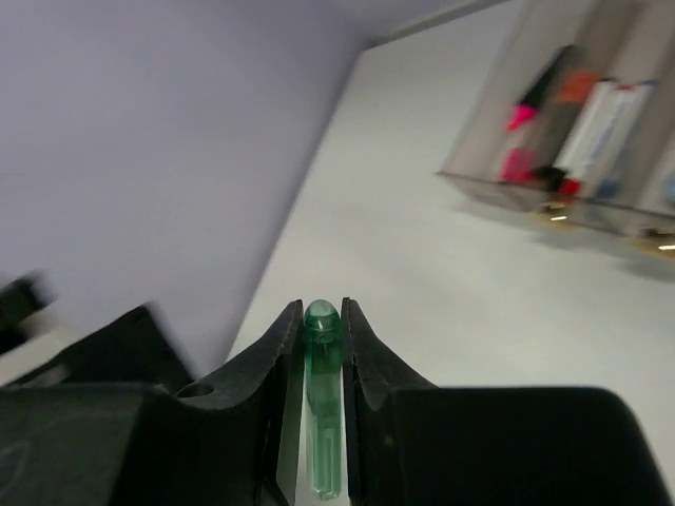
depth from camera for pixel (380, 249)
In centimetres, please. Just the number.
54.9
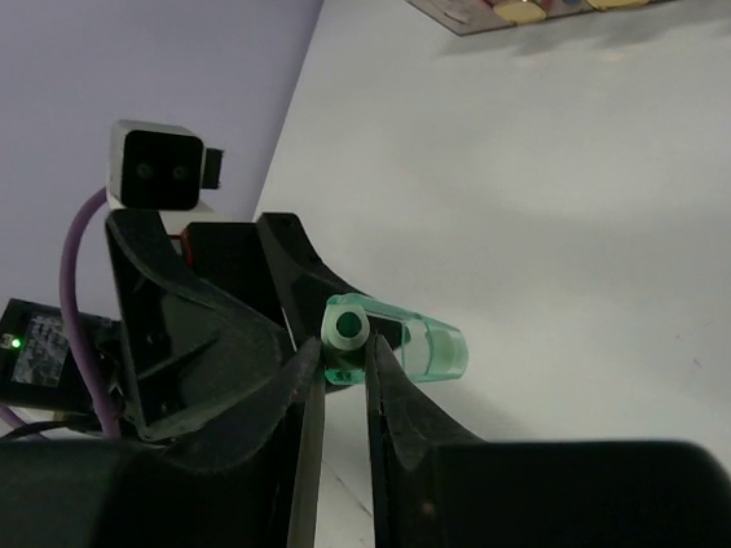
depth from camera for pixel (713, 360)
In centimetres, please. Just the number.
23.4
